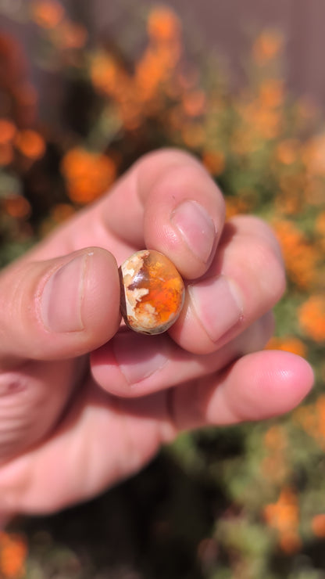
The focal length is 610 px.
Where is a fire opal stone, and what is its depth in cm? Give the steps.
Location: (150, 292)
Endpoints: (147, 249), (154, 333)
Apparent size = √((154 − 147)² + (333 − 249)²) = 84 px
Actual size ≈ 1.4 cm
Depth = focal length × actual size / apparent size = 610 × 1.4 / 84 = 10.2 cm
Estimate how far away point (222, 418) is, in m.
0.140
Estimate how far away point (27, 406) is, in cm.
13.6
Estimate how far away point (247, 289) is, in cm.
12.1
